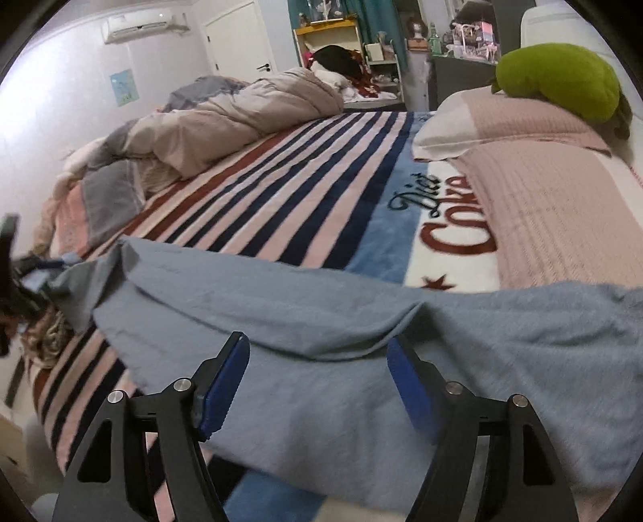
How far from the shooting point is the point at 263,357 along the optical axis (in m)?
0.202

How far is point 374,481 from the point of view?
106 mm

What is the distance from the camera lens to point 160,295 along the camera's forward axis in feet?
0.938

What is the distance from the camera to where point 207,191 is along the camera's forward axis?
0.556m

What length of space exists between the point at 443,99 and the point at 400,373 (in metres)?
1.252

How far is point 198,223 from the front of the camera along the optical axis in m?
0.445

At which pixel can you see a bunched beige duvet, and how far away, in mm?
(240, 117), 690 mm

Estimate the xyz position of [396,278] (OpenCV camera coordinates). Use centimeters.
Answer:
(8.6, 0.5, 25.2)

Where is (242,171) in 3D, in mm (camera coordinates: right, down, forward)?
(-196, -273, 606)

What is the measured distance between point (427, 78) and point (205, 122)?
4.232ft

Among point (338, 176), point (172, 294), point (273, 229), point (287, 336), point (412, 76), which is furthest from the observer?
point (412, 76)

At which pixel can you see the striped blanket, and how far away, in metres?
(281,192), 0.455 metres

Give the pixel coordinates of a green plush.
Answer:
(563, 80)

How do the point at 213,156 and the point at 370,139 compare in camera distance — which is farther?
the point at 213,156

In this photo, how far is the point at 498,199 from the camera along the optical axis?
23.9cm

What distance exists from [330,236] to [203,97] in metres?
0.773

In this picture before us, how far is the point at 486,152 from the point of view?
31.0cm

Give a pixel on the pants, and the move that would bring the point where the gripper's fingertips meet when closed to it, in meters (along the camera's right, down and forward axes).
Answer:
[321,321], offset (0.004, 0.002, 0.068)

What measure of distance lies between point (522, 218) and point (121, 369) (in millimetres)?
506

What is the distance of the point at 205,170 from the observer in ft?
2.263

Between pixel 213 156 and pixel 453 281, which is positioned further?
pixel 213 156
